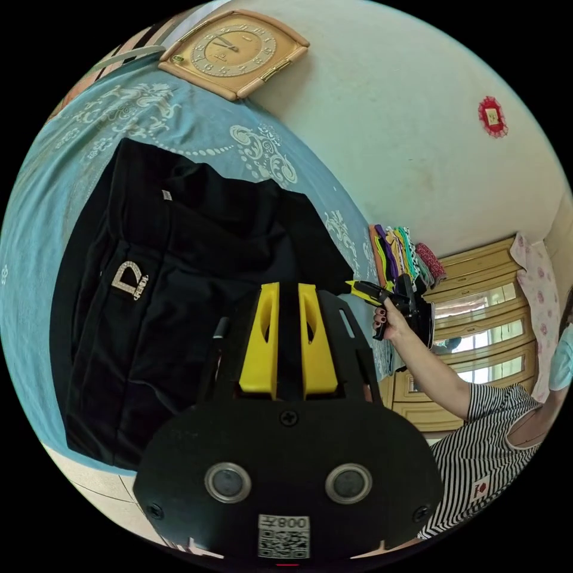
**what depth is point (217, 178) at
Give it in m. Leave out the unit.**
0.224

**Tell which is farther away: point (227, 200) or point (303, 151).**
point (303, 151)

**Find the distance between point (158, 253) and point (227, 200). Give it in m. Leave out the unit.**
0.141

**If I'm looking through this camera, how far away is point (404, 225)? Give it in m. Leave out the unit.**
1.309

